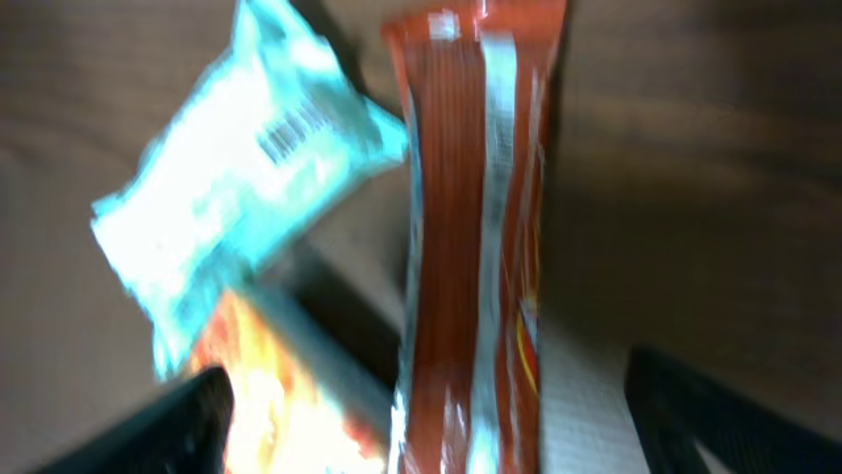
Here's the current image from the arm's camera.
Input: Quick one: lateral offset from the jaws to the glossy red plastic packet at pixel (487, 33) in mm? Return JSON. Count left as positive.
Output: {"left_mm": -20}
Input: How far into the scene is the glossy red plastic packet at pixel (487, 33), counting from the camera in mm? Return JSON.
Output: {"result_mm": 125}
